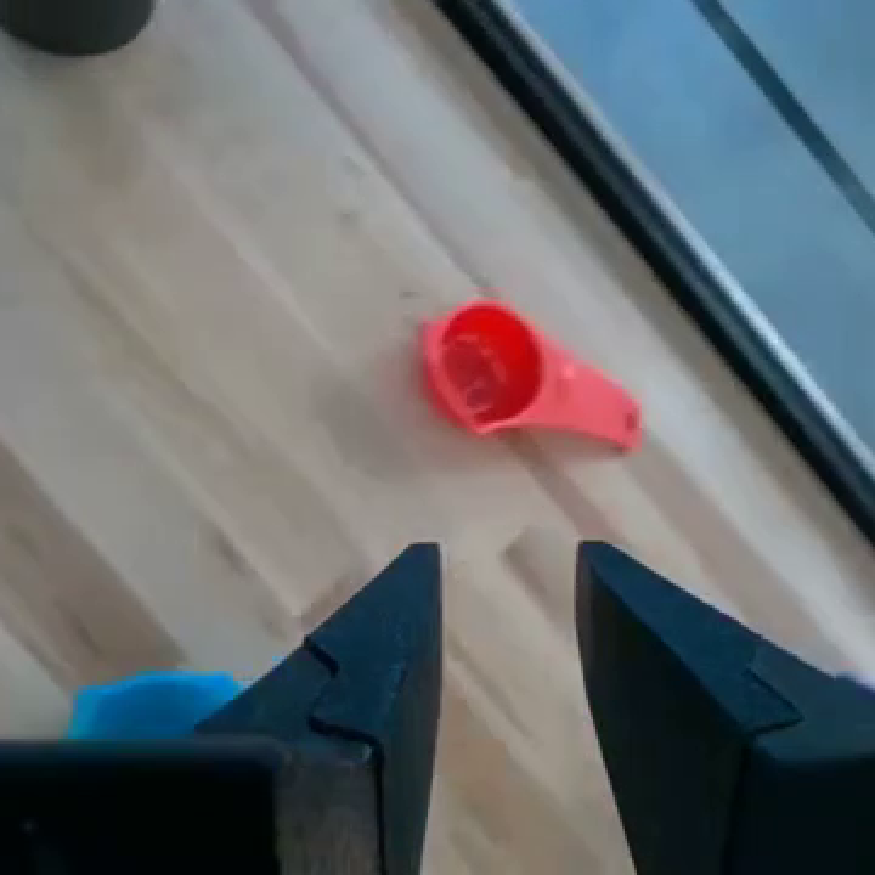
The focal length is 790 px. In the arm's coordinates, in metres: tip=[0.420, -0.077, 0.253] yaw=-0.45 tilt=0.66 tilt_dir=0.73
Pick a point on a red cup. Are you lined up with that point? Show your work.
Red cup: at (506, 377)
Going straight down, the gripper lands at: (302, 613)
Error right in the image ≈ 0.096 m
Error up in the image ≈ 0.117 m
Image right, in the arm's axes = (cos(yaw), sin(yaw)) = (cos(-0.45), sin(-0.45)) = (0.900, -0.435)
Image up, in the arm's axes = (-sin(yaw), cos(yaw)) = (0.435, 0.900)
Move = error right * image right + error up * image up = 0.096 * (0.900, -0.435) + 0.117 * (0.435, 0.900) = (0.137, 0.064) m
New position = tip + move = (0.420, -0.077) + (0.137, 0.064) = (0.557, -0.013) m
Distance to move = sqrt(0.137^2 + 0.064^2) = 0.151 m
Lined up (within 0.02 m)? 0.151 >= 0.02, so no
